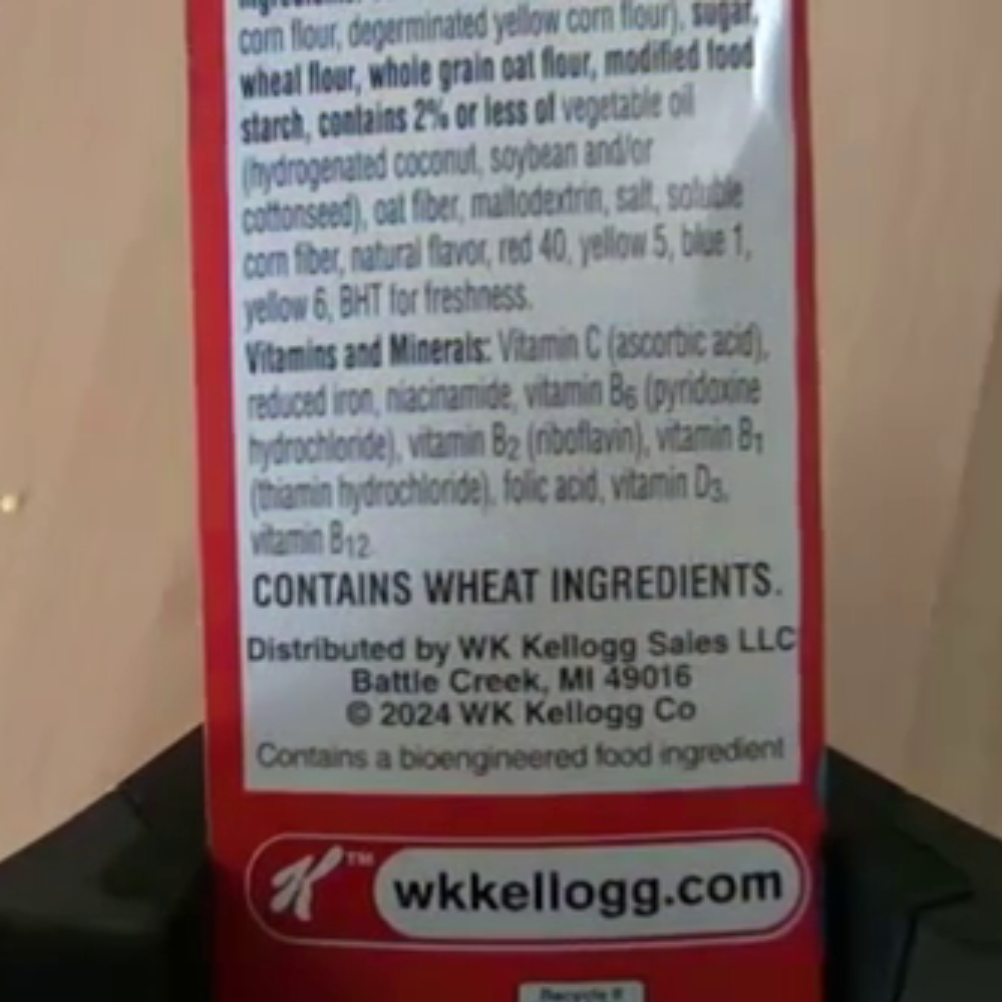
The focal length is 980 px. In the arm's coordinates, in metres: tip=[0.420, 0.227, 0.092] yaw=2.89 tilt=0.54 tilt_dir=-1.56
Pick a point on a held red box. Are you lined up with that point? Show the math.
Held red box: pixel (510, 513)
Spot straight below the gripper: (493, 720)
Error right in the picture: about 0.005 m
Error up in the picture: about 0.014 m
Picture right, in the arm's axes = (cos(yaw), sin(yaw)) = (cos(2.89), sin(2.89)) = (-0.969, 0.249)
Picture up, in the arm's axes = (-sin(yaw), cos(yaw)) = (-0.249, -0.969)
Move = error right * picture right + error up * picture up = 0.005 * (-0.969, 0.249) + 0.014 * (-0.249, -0.969) = (-0.008, -0.012) m
Goal = tip + move = (0.420, 0.227) + (-0.008, -0.012) = (0.412, 0.215) m
Distance to move = sqrt((-0.008)^2 + (-0.012)^2) = 0.014 m
Lined up (within 0.02 m)? 0.014 < 0.02, so yes
